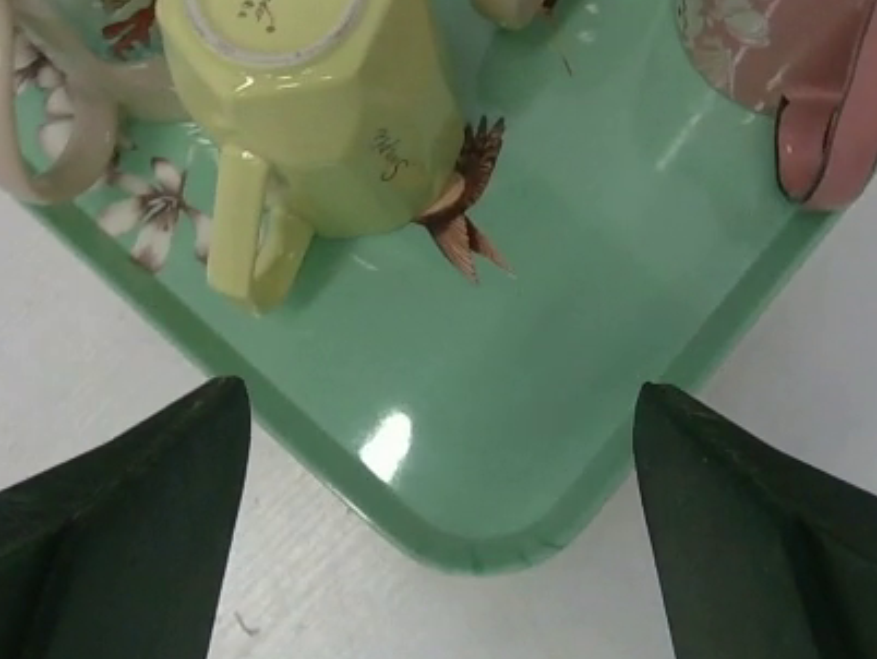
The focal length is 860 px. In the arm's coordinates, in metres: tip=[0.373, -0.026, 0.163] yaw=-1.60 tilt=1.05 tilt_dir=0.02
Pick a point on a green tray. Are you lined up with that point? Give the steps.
Green tray: pixel (459, 406)
Going straight down, the gripper lands at: (479, 428)
Error right in the picture ~ -0.008 m
Error up in the picture ~ 0.008 m
Picture right, in the arm's axes = (cos(yaw), sin(yaw)) = (cos(-1.60), sin(-1.60)) = (-0.029, -1.000)
Picture up, in the arm's axes = (-sin(yaw), cos(yaw)) = (1.000, -0.029)
Move = error right * picture right + error up * picture up = -0.008 * (-0.029, -1.000) + 0.008 * (1.000, -0.029) = (0.008, 0.008) m
Goal = tip + move = (0.373, -0.026) + (0.008, 0.008) = (0.381, -0.018) m
Length of the move = sqrt(0.008**2 + 0.008**2) = 0.011 m
Lined up (within 0.02 m)? 0.011 < 0.02, so yes
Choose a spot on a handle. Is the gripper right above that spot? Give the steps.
Handle: pixel (834, 132)
Going straight down, the gripper lands at: (479, 428)
Error right in the picture ~ 0.108 m
Error up in the picture ~ 0.085 m
Picture right, in the arm's axes = (cos(yaw), sin(yaw)) = (cos(-1.60), sin(-1.60)) = (-0.029, -1.000)
Picture up, in the arm's axes = (-sin(yaw), cos(yaw)) = (1.000, -0.029)
Move = error right * picture right + error up * picture up = 0.108 * (-0.029, -1.000) + 0.085 * (1.000, -0.029) = (0.082, -0.110) m
Goal = tip + move = (0.373, -0.026) + (0.082, -0.110) = (0.455, -0.136) m
Length of the move = sqrt(0.082**2 + (-0.110)**2) = 0.137 m
Lined up (within 0.02 m)? 0.137 >= 0.02, so no
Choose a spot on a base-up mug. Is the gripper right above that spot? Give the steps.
Base-up mug: pixel (304, 57)
Going straight down, the gripper lands at: (479, 428)
Error right in the picture ~ -0.040 m
Error up in the picture ~ 0.087 m
Picture right, in the arm's axes = (cos(yaw), sin(yaw)) = (cos(-1.60), sin(-1.60)) = (-0.029, -1.000)
Picture up, in the arm's axes = (-sin(yaw), cos(yaw)) = (1.000, -0.029)
Move = error right * picture right + error up * picture up = -0.040 * (-0.029, -1.000) + 0.087 * (1.000, -0.029) = (0.088, 0.037) m
Goal = tip + move = (0.373, -0.026) + (0.088, 0.037) = (0.461, 0.011) m
Length of the move = sqrt(0.088**2 + 0.037**2) = 0.095 m
Lined up (within 0.02 m)? 0.095 >= 0.02, so no
